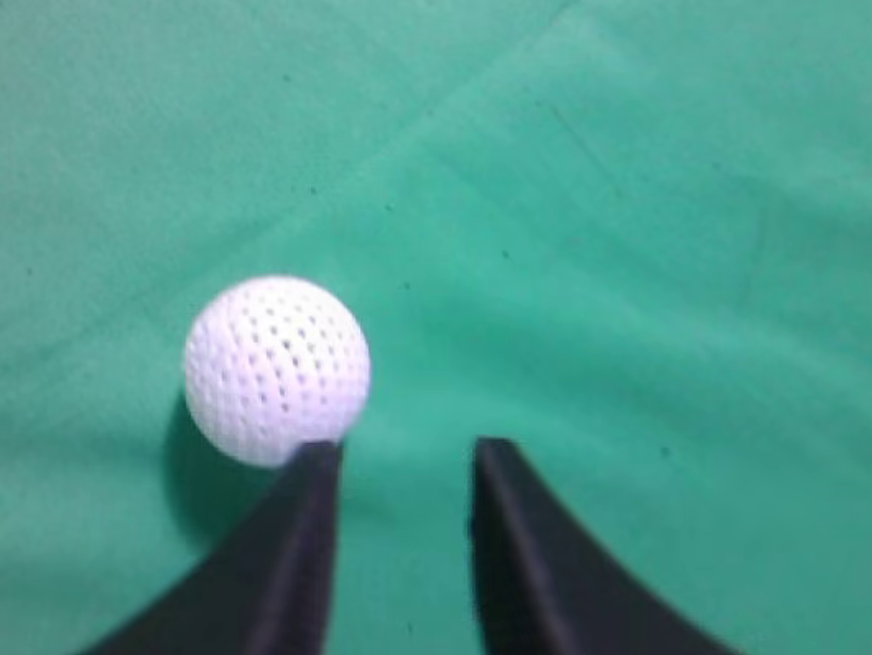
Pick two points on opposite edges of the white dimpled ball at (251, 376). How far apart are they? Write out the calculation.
Physical span: about 3.9 cm
Edges: (188, 402), (362, 333)
Span in the image = sqrt((362 - 188)^2 + (402 - 333)^2) = 187 px
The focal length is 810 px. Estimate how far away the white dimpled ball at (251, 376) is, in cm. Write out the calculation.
Depth = focal length * physical span / span in the image = 810 * 3.9 / 187 = 16.9 cm
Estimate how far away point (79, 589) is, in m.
0.20
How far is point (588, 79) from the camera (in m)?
0.22
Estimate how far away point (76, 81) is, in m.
0.20
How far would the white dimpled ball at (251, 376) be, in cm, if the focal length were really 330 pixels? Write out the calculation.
Depth = focal length * physical span / span in the image = 330 * 3.9 / 187 = 6.9 cm
